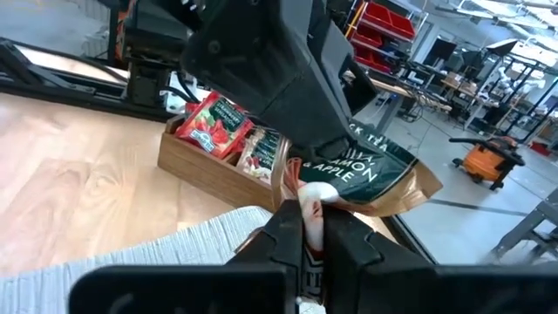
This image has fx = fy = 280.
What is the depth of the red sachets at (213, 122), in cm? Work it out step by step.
Real size ≈ 7.0 cm
Edge pixels: (192, 112), (242, 138)
Apparent size = √((242 − 192)² + (138 − 112)²) = 56 px
Distance from the camera = focal length × real size ÷ apparent size = 280 × 7.0 ÷ 56 = 35.0 cm
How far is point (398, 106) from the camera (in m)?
2.93
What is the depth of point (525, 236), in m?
2.04
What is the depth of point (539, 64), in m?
4.14
